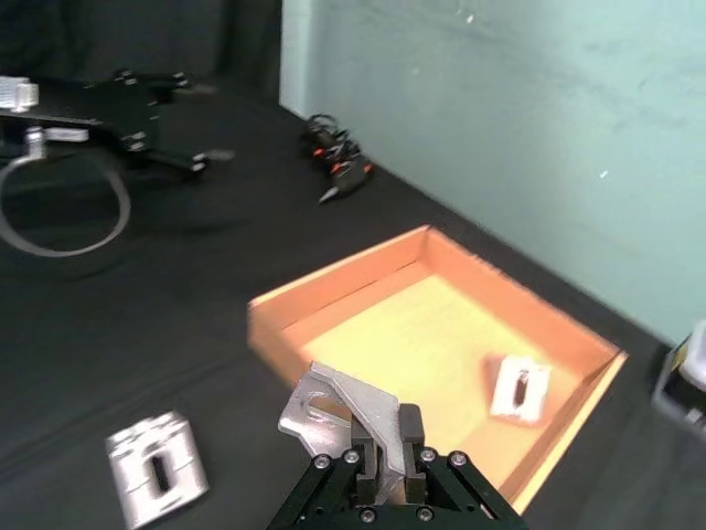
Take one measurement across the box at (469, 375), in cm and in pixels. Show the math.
Actual size ≈ 20.3 cm
Edge pixels: (311, 274), (571, 440)
Size in the image = √((571 − 311)² + (440 − 274)²) = 308 px
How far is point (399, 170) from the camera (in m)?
0.960
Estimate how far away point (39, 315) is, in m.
0.300
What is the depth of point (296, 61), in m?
1.054
